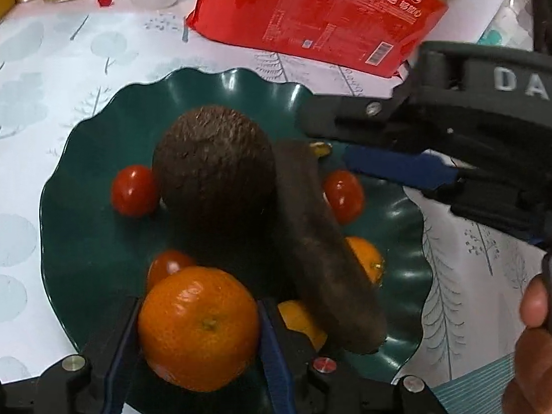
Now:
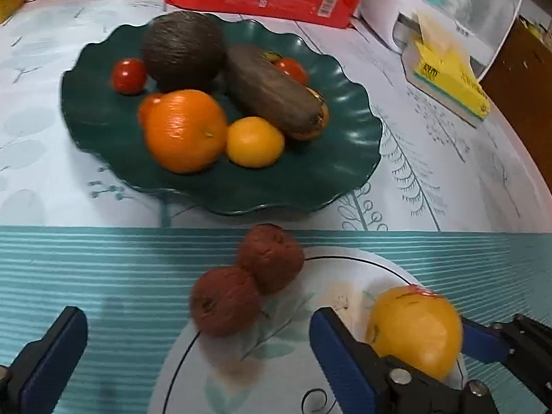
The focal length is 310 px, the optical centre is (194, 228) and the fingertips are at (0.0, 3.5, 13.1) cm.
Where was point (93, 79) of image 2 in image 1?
[86, 186]
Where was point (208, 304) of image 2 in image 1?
out of view
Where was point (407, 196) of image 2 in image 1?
[431, 347]
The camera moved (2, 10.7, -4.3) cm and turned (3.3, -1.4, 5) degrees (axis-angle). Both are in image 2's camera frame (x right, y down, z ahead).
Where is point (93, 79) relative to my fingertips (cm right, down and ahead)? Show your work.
Same point in image 1: (86, 186)
Lens distortion: too large to triangulate
Depth ≈ 20.7 cm
Right of the camera ≈ -7.7 cm
Down from the camera ≈ -11.3 cm
From the fingertips = (right, down, depth) − fingertips = (-7.7, -11.3, 20.7) − (0.0, 3.5, 13.1) = (-7.7, -14.8, 7.6) cm
Is that point where the fingertips would close? no
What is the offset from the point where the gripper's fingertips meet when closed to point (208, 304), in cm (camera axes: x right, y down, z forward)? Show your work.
Same point in image 1: out of view, so can't triangulate
Depth ≈ 12.5 cm
Right of the camera = (x − centre x) × depth / focal length = (208 − 194) × 12.5 / 310 = 0.6 cm
Down from the camera = (y − centre y) × depth / focal length = (304 − 228) × 12.5 / 310 = 3.1 cm
From the fingertips = (right, down, depth) − fingertips = (0.6, 3.1, 12.5) − (0.0, 3.5, 13.1) = (0.6, -0.4, -0.6) cm
Is that point where the fingertips would close? yes
